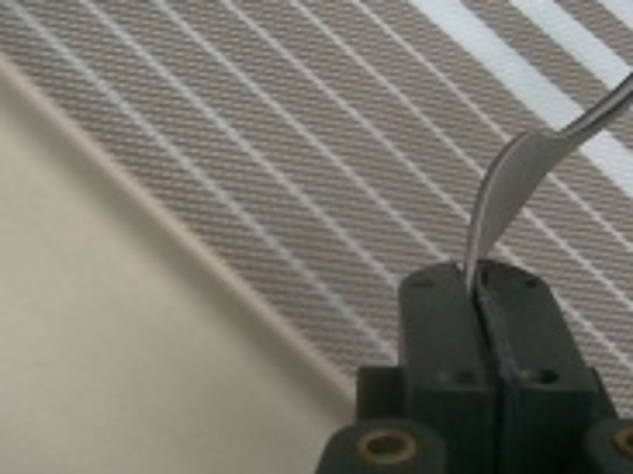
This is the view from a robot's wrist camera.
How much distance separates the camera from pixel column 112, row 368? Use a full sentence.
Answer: Looking through the camera, pixel column 112, row 368 is about 5.9 inches away.
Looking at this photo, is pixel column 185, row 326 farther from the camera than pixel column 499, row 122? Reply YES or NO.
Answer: NO
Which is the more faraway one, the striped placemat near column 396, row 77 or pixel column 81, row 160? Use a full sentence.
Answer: Of the striped placemat near column 396, row 77 and pixel column 81, row 160, the more distant from the viewpoint is the striped placemat near column 396, row 77.
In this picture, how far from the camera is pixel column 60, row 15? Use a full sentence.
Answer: Pixel column 60, row 15 has a depth from the camera of 7.2 inches.
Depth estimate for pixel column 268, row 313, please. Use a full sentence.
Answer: As far as I can tell, pixel column 268, row 313 is 6.0 inches from the camera.
